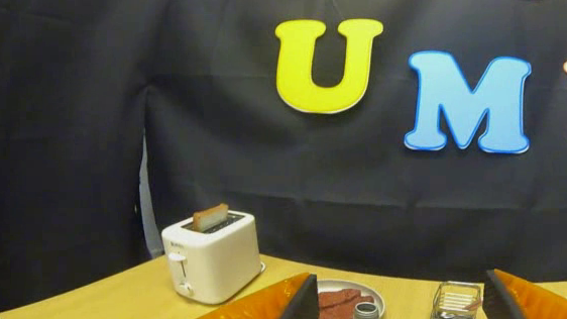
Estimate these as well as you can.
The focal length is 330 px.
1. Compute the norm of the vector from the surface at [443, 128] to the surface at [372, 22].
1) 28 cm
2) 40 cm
2
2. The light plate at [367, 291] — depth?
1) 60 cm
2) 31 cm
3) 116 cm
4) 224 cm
1
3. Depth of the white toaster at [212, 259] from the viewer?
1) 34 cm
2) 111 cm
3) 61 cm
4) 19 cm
3
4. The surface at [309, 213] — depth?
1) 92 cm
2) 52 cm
1
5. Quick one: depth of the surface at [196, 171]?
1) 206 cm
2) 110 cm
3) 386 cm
2
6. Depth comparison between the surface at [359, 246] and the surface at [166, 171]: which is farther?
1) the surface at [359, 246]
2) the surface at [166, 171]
2
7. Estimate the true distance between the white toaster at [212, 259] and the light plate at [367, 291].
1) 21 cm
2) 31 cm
2
